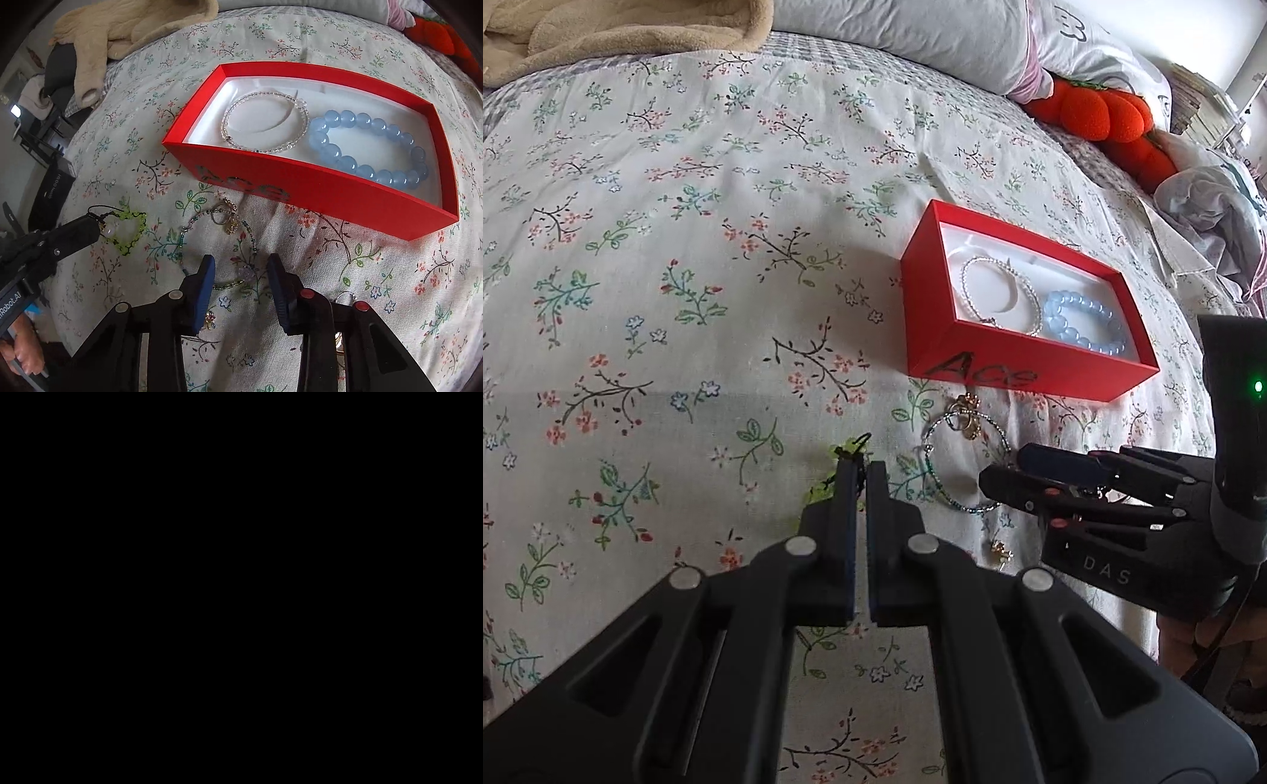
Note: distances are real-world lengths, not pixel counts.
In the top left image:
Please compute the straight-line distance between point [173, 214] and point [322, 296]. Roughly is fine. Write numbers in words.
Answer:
One hundred twenty-six millimetres.
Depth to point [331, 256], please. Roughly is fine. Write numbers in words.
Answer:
One hundred five millimetres.
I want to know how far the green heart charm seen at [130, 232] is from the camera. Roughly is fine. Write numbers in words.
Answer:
One hundred fifty-seven millimetres.
